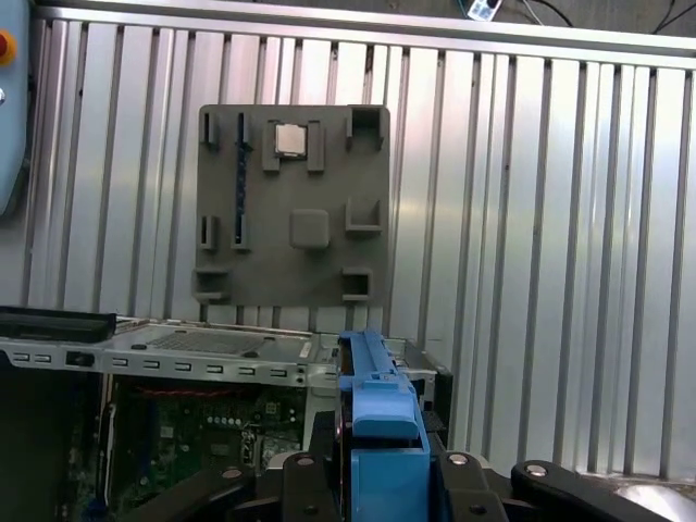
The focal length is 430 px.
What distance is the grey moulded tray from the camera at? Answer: The depth is 46.4 cm.
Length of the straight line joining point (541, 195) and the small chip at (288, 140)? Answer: 28.3 cm or so.
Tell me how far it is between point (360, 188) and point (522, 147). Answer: About 18.8 cm apart.
